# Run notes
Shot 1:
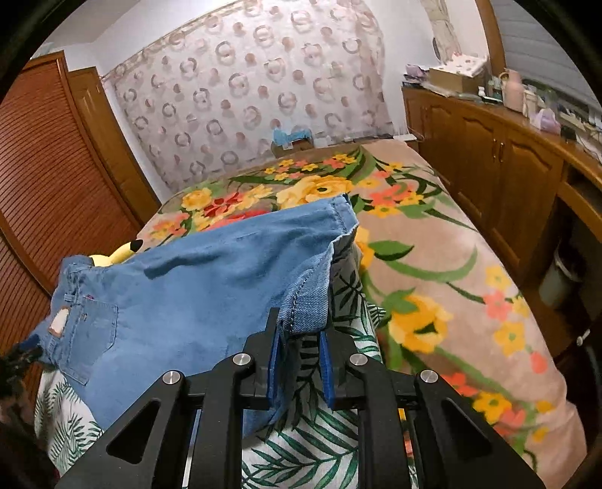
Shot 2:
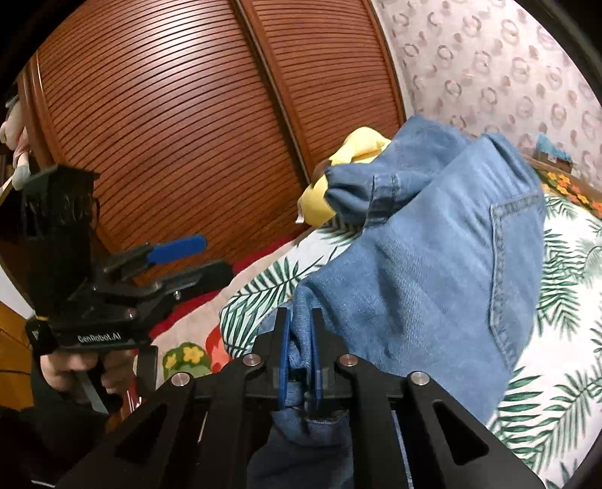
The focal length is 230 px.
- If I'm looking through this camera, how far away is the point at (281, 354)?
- 8.8 cm
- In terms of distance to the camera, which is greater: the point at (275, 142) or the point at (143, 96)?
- the point at (275, 142)
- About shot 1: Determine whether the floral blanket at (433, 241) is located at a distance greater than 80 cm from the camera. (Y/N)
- N
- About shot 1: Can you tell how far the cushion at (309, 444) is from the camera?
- 11.5 cm
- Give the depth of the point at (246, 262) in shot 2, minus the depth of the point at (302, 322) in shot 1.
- 64.7 cm
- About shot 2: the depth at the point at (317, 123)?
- 70.4 cm
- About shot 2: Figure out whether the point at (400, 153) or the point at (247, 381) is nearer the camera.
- the point at (247, 381)
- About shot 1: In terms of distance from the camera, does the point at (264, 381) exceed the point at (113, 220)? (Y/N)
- N
